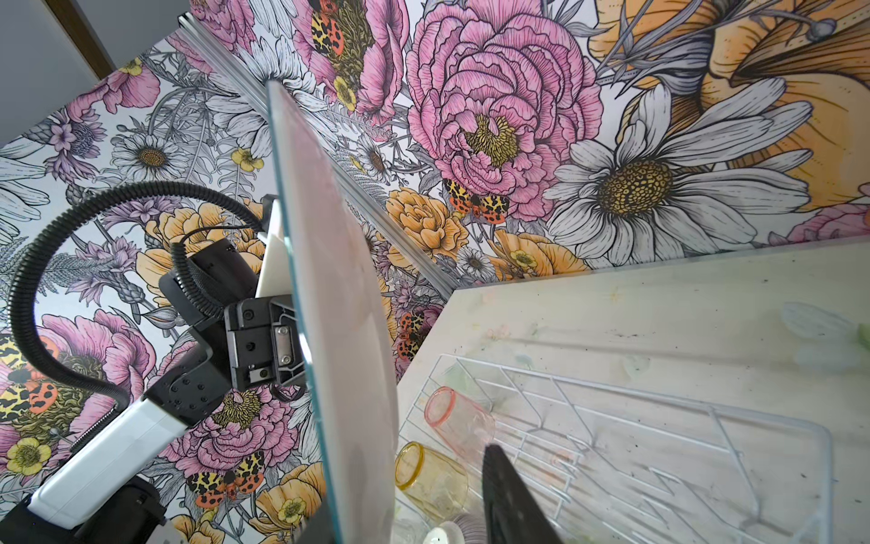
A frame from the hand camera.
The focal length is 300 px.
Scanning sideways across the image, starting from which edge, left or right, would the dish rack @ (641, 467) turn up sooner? Right.
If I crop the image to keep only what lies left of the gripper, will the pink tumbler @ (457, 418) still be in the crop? No.
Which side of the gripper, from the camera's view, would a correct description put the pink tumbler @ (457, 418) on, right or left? Right.
